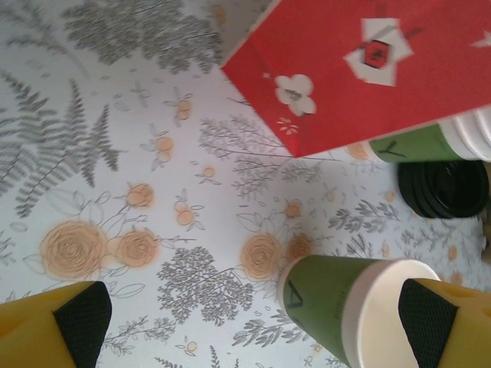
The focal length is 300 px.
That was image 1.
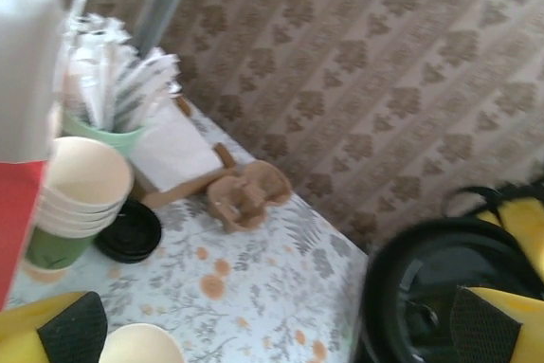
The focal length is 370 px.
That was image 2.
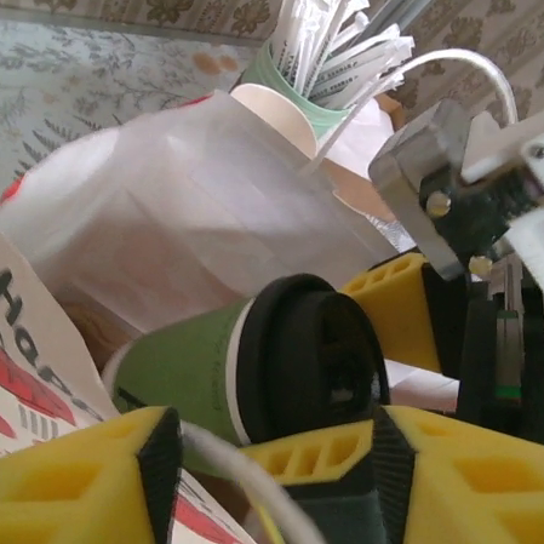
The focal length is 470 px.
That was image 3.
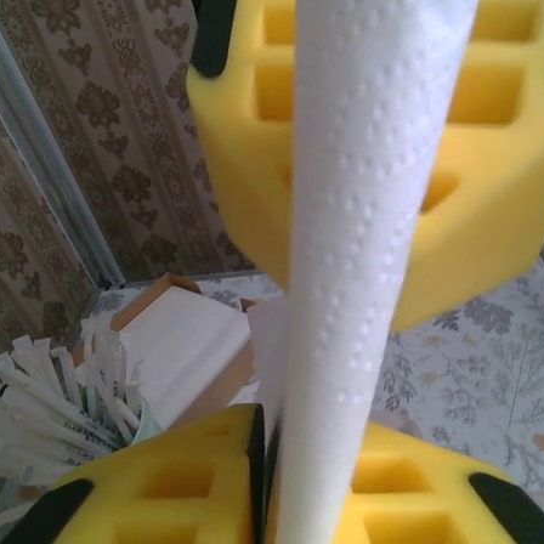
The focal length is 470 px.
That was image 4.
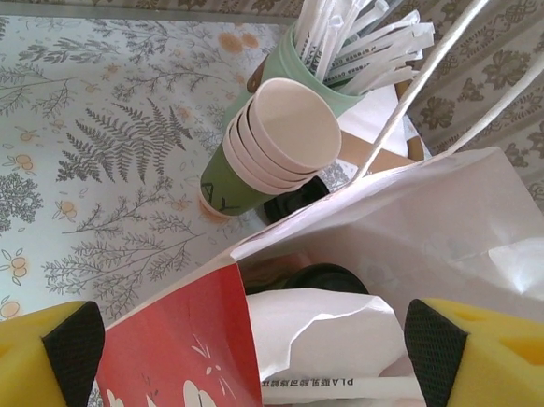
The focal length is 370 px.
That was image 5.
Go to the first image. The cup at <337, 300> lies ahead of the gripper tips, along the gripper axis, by 73 mm.
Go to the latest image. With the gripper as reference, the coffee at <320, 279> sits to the right.
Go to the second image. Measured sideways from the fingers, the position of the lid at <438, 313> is 72 mm right.
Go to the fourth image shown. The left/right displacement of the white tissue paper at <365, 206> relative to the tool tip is 6 mm right.
